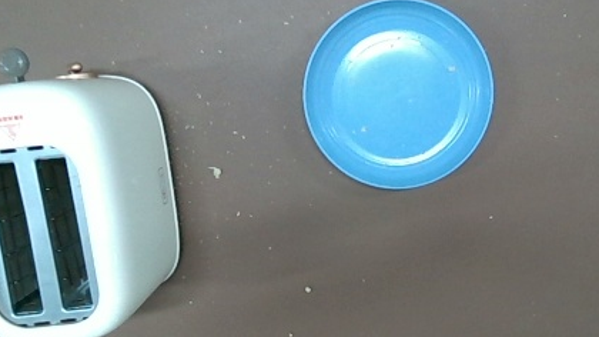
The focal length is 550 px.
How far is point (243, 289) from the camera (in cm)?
62.7
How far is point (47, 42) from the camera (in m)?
0.578
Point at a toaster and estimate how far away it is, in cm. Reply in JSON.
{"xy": [57, 162], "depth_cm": 46.0}
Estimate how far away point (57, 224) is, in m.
0.464
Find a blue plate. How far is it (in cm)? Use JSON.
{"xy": [400, 79], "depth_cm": 59.1}
